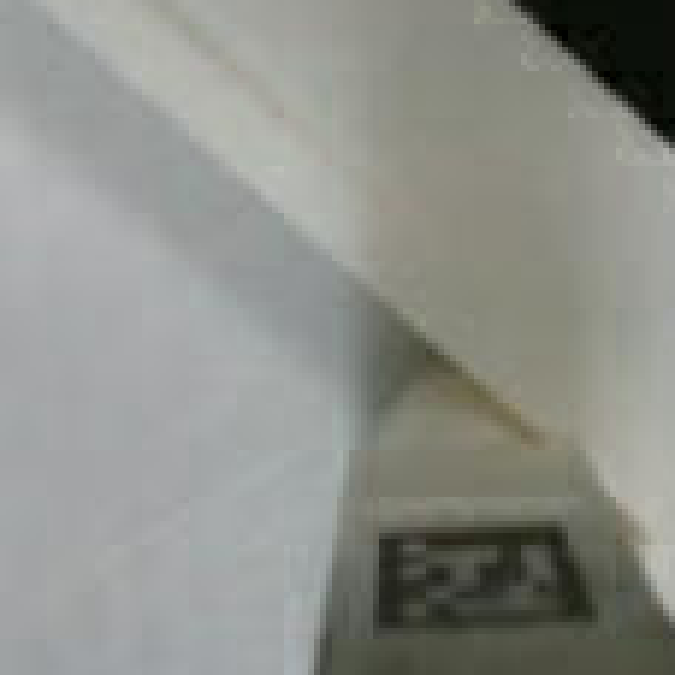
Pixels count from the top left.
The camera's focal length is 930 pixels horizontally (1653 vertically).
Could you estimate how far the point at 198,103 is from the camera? Somewhere near 12.3 centimetres.
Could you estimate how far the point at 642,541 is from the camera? Somewhere near 12.4 centimetres.
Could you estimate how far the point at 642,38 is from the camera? Somewhere near 14.4 centimetres.
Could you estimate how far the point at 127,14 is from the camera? Somewhere near 12.2 centimetres.
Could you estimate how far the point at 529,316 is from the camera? Somewhere near 12.2 centimetres.
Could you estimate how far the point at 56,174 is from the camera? Somewhere near 15.3 centimetres.
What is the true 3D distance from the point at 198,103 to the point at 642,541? It comes to 6.8 centimetres.
